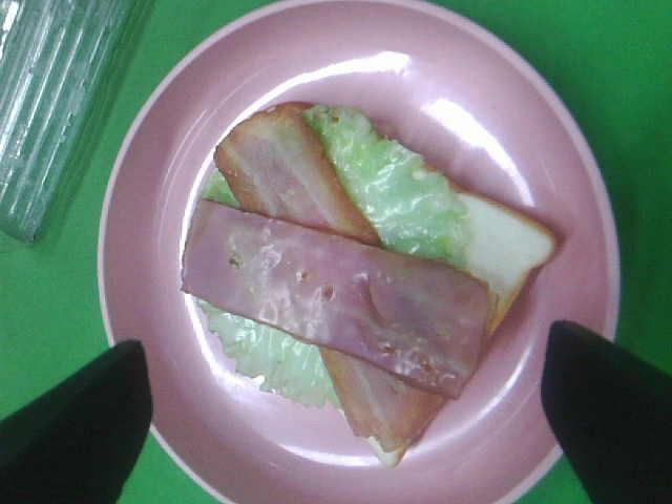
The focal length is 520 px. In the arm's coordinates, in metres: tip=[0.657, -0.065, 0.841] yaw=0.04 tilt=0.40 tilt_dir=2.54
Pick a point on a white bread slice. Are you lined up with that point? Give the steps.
White bread slice: at (509, 242)
Spot straight below the gripper: (394, 298)
Error right in the picture ≈ 0.038 m
Error up in the picture ≈ 0.021 m
Picture right, in the arm's axes = (cos(yaw), sin(yaw)) = (cos(0.04), sin(0.04)) = (0.999, 0.040)
Picture up, in the arm's axes = (-sin(yaw), cos(yaw)) = (-0.040, 0.999)
Move = error right × picture right + error up × picture up = 0.038 × (0.999, 0.040) + 0.021 × (-0.040, 0.999) = (0.037, 0.022) m
Goal = tip + move = (0.657, -0.065) + (0.037, 0.022) = (0.694, -0.043) m
Length of the move = √(0.037² + 0.022²) = 0.043 m
Lined up (within 0.02 m)? 0.043 ≥ 0.02, so no
